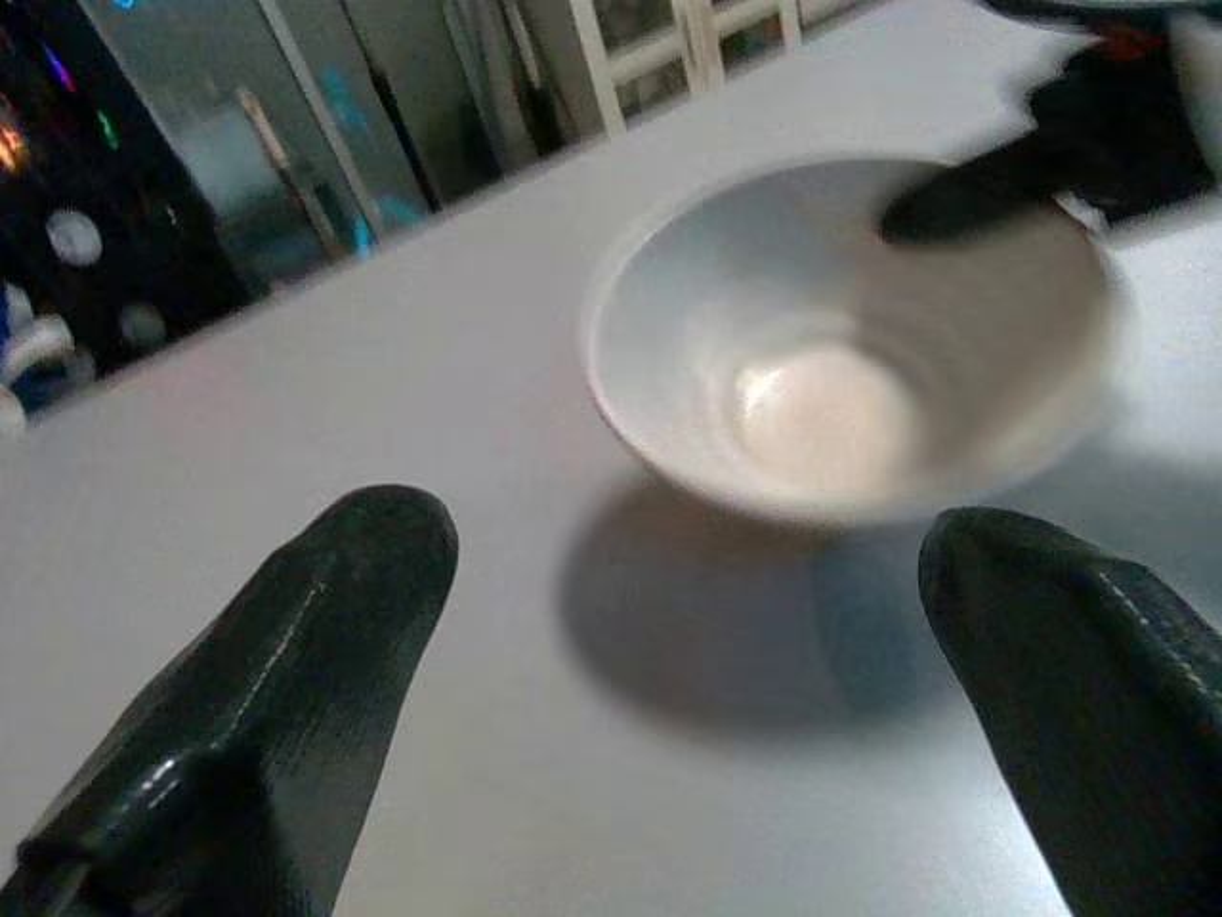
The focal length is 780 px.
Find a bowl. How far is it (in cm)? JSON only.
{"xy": [804, 371], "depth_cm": 30.3}
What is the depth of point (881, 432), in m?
0.28
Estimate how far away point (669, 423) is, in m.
0.27
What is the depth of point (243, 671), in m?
0.06
